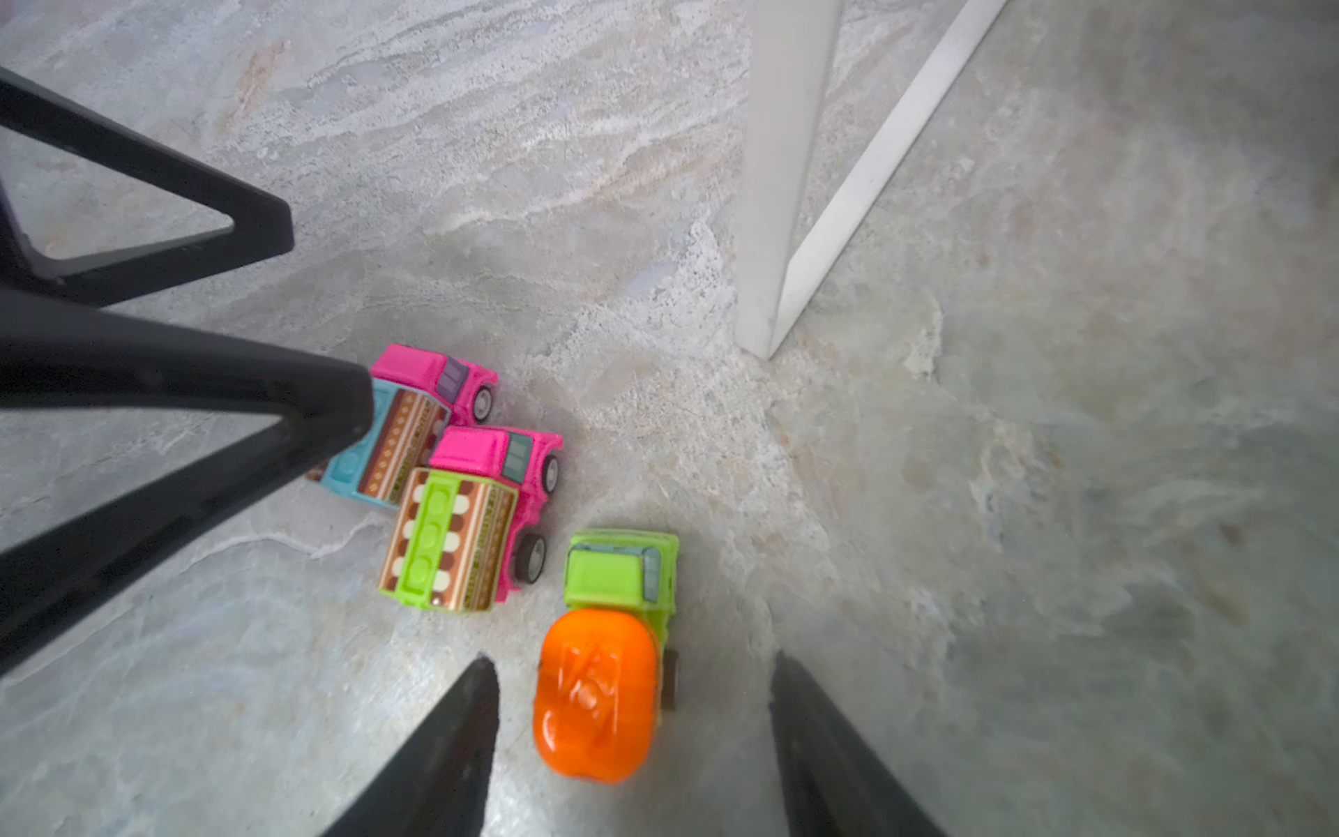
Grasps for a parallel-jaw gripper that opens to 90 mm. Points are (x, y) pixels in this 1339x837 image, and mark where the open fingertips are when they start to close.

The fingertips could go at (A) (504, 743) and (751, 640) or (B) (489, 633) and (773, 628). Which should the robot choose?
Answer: A

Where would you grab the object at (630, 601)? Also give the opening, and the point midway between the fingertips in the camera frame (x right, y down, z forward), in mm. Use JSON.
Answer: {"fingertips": [[534, 628], [721, 637]], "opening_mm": 49, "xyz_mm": [-2, 52, 121]}

